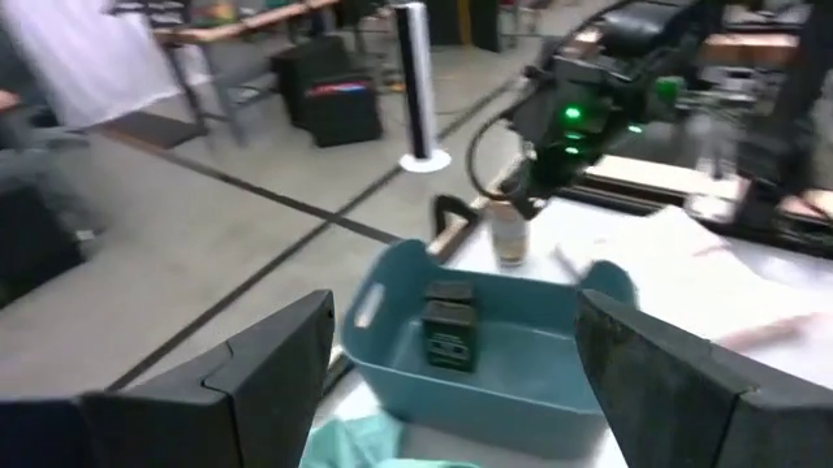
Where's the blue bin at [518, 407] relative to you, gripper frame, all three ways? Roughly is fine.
70 mm right; 190 mm down; 176 mm forward
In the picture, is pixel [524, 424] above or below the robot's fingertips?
below
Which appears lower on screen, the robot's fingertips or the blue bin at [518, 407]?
the blue bin at [518, 407]
